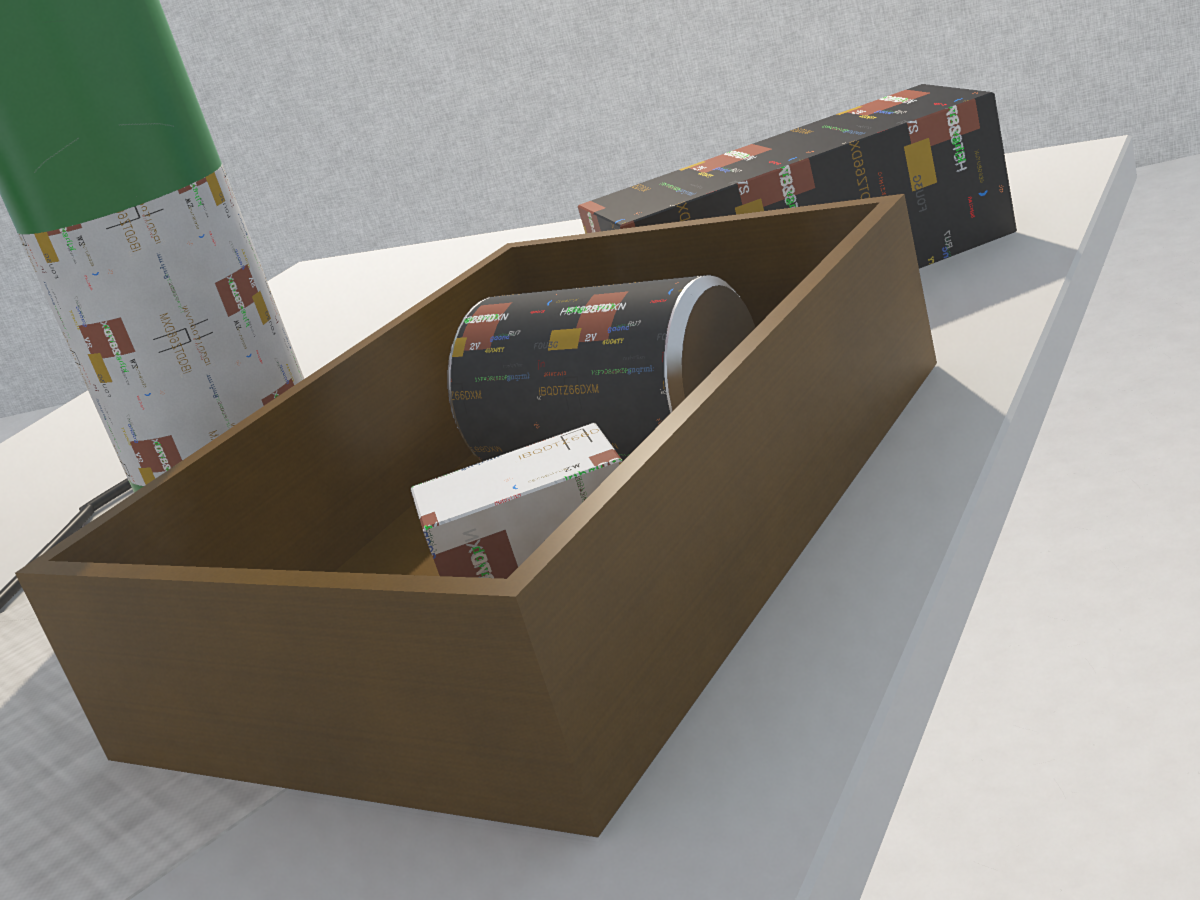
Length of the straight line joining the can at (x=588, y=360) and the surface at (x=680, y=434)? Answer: 127 mm
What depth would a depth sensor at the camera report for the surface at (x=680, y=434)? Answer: 410 mm
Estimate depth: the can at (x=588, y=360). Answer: 530 mm
